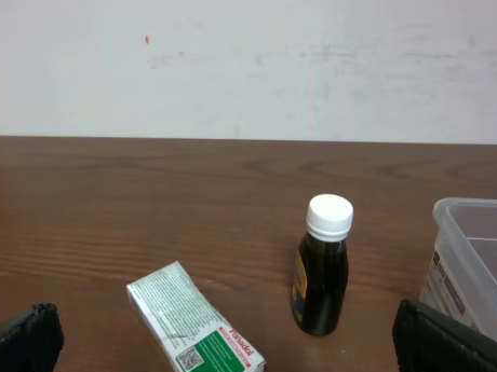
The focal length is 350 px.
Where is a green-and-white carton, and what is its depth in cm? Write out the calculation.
Position in the image: (217, 361)
Endpoints: (164, 350), (220, 315)
Apparent size = sqrt((220 - 164)^2 + (350 - 315)^2) = 66 px
Actual size ≈ 4.5 cm
Depth = focal length * actual size / apparent size = 350 * 4.5 / 66 = 23.9 cm
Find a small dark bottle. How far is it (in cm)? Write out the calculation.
Position in the image: (320, 271)
Endpoints: (295, 261), (348, 268)
Apparent size = sqrt((348 - 295)^2 + (268 - 261)^2) = 53 px
Actual size ≈ 3.8 cm
Depth = focal length * actual size / apparent size = 350 * 3.8 / 53 = 25.1 cm
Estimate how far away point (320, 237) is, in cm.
23.3
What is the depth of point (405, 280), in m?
0.322
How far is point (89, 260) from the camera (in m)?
0.361
